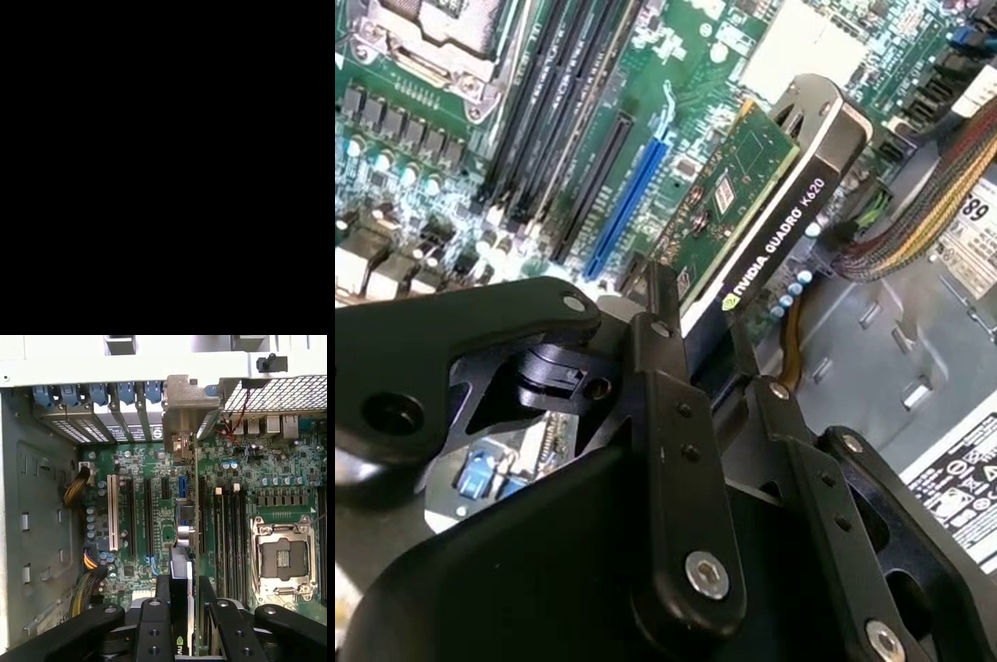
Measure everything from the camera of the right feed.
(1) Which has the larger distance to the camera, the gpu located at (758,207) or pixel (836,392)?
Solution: My answer is pixel (836,392).
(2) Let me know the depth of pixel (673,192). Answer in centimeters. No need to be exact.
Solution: Its depth is about 29 cm.
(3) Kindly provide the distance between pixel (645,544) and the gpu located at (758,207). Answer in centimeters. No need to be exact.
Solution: It's about 8 cm.
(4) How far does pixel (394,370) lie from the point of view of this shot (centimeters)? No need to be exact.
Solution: Roughly 7 cm.
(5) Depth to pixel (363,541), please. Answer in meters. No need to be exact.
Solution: Its depth is about 0.06 m.
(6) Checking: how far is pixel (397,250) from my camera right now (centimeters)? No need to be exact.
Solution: Depth: 31 cm.
